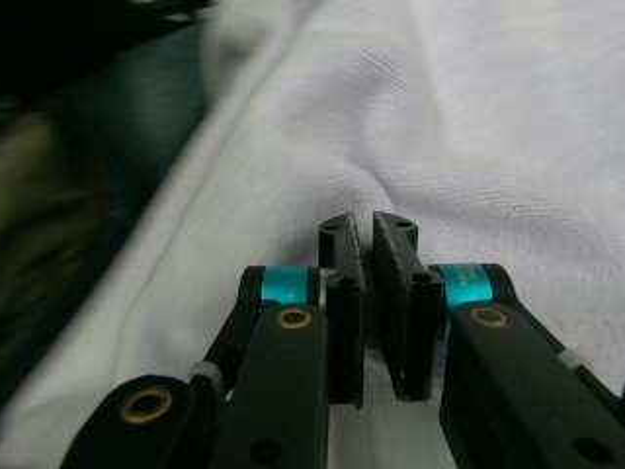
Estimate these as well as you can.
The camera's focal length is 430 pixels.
Q1. In terms of distance to the camera, which is greater: point (401, 290) or the towel @ (530, 126)?
A1. the towel @ (530, 126)

Q2. Point (354, 202) — depth, in centimeters? Round it.
A2. 14 centimeters

Q3. Guess how far point (573, 213) is from the lens. I need it in centimeters. Round it.
A3. 12 centimeters

Q4. Report the depth value at point (348, 159). I need it in centimeters. Round it.
A4. 16 centimeters

Q5. Find the distance between point (444, 284) and the camera. I need it in centimeters. Round it.
A5. 8 centimeters

